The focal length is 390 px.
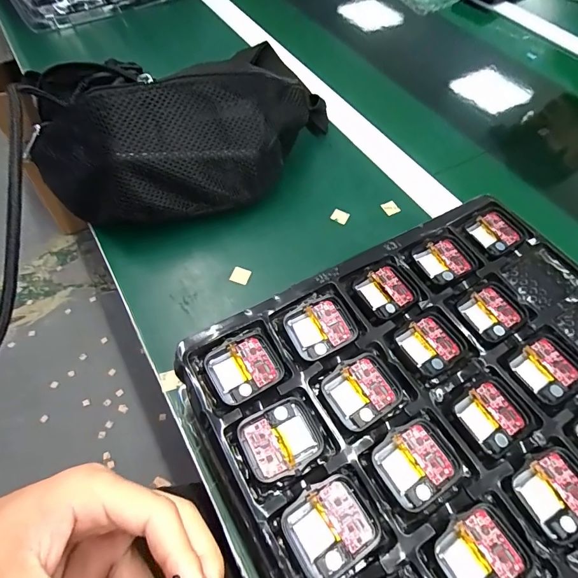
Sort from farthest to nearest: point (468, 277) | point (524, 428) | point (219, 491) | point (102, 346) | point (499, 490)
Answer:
point (102, 346) → point (468, 277) → point (219, 491) → point (524, 428) → point (499, 490)

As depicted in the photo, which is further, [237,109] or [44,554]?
[237,109]

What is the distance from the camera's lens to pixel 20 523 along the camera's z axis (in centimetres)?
17.3

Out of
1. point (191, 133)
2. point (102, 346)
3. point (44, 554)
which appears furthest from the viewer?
point (102, 346)

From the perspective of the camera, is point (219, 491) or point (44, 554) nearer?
point (44, 554)

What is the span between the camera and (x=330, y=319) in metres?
0.256

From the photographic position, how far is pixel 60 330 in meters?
1.054

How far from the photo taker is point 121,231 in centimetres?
34.9

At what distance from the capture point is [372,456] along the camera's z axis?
21.3 cm

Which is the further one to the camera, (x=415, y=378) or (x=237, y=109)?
(x=237, y=109)

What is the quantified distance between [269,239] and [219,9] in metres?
0.547

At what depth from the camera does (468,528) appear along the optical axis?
0.195m

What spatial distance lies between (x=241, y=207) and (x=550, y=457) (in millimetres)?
303

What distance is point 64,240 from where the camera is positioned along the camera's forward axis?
3.928 feet

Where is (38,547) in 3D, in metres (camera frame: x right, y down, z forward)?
(-0.109, 0.113, 0.168)

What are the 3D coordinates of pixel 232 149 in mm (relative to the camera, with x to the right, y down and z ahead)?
(-50, -124, 341)

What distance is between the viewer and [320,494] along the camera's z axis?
200 millimetres

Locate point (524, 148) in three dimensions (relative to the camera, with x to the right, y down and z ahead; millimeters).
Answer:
(629, -376, 1027)

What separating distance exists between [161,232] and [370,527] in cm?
28.5

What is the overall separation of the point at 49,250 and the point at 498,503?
1.325 meters

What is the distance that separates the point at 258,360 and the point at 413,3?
0.898 m

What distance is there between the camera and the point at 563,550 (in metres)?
0.192

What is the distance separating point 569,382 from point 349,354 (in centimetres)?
14.0
